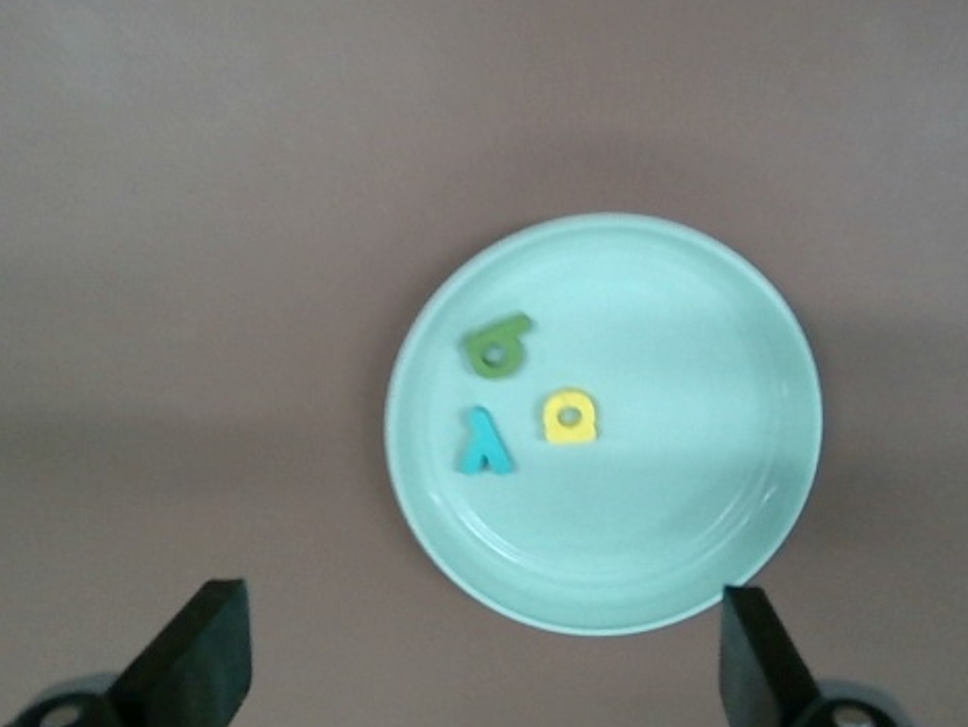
The blue plate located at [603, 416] sits 22.8 centimeters from the gripper's fingertips.
